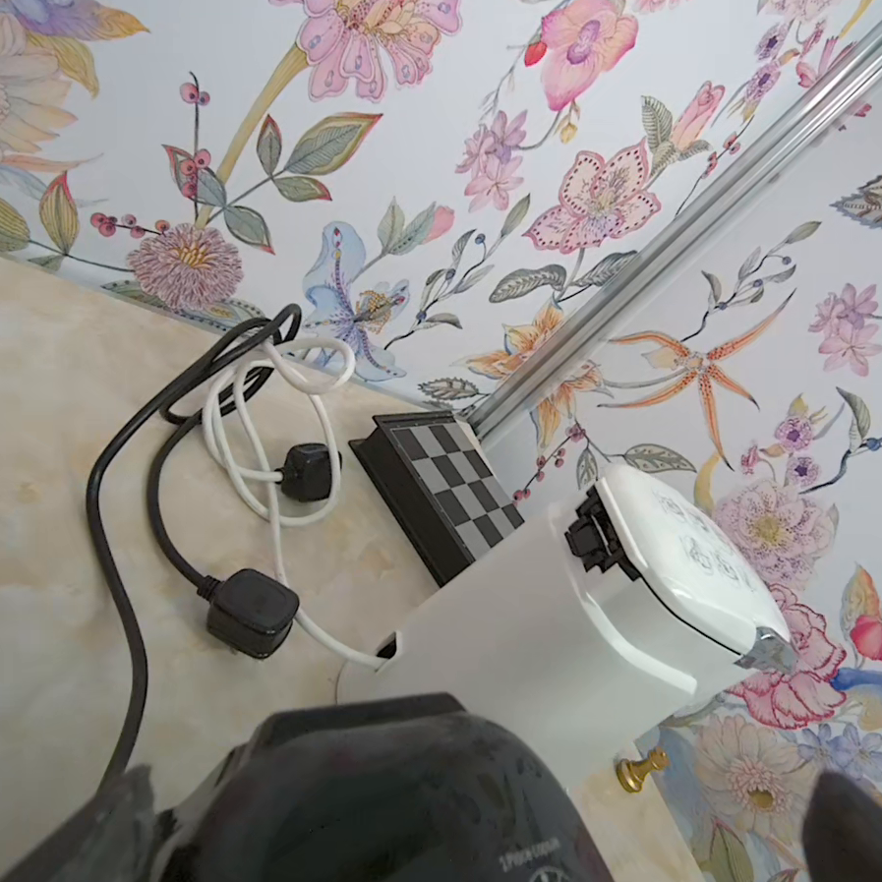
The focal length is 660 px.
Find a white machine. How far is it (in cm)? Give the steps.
Pixel: (615, 613)
Edges: (492, 550), (620, 748)
Size in pixels = √((620 - 492)² + (748 - 550)²) = 236 px
Physical size ≈ 12.9 cm
Distance = focal length · physical size / size in pixels = 660 · 12.9 / 236 = 36.1 cm
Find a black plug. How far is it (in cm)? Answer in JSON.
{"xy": [307, 461], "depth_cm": 49.8}
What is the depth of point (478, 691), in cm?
36.2
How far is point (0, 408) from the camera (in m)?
0.372
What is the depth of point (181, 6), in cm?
41.6
